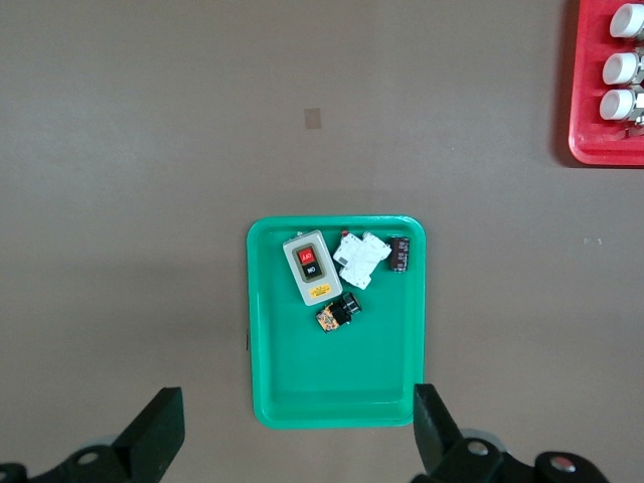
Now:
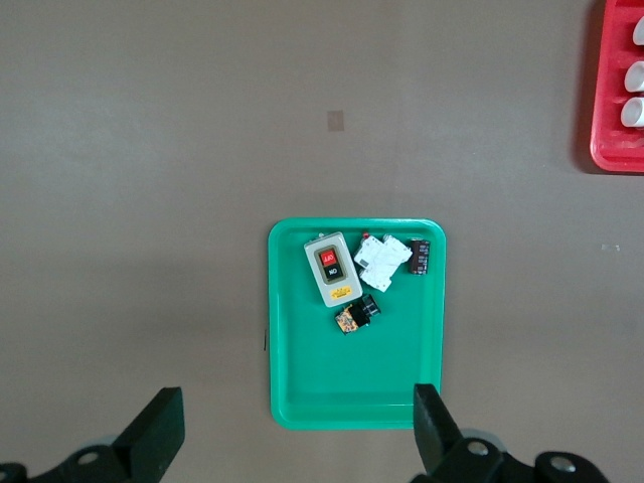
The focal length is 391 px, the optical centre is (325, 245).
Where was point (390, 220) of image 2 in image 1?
[369, 218]
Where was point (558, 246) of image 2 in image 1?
[540, 240]
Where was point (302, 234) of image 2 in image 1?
[281, 233]
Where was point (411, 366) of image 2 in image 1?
[394, 364]
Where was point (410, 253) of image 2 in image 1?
[389, 250]
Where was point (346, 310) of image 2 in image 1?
[327, 308]
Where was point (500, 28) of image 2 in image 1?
[476, 22]
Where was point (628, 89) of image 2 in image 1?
[606, 81]
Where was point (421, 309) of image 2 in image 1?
[402, 306]
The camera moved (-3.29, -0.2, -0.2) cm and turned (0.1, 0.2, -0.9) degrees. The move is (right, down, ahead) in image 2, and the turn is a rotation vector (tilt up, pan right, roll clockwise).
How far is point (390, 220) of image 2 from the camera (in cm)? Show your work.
In image 1: (369, 218)
Lens distortion: small
With the camera's turn undone = (369, 218) rotated by (-0.1, -0.2, 0.9) degrees = (368, 219)
Shift in x = 368 - 390 = -22 px
Pixels from centre = 368 - 325 = 43 px
Depth = (focal length * move right - pixels from centre * move ahead) / shift = (391 * (-3.29) - 43 * (-0.2)) / (-22) = (-1286.39 - (-8.6)) / (-22) = -1277.79 / (-22) = 58.1 cm
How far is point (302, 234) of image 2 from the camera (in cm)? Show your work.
In image 1: (281, 233)
Lens distortion: small
With the camera's turn undone = (281, 233) rotated by (-0.1, -0.2, 0.9) degrees = (280, 233)
Shift in x = 280 - 302 = -22 px
Pixels from centre = 280 - 325 = -45 px
Depth = (focal length * move right - pixels from centre * move ahead) / shift = (391 * (-3.29) - (-45) * (-0.2)) / (-22) = (-1286.39 - 9) / (-22) = -1295.39 / (-22) = 58.9 cm
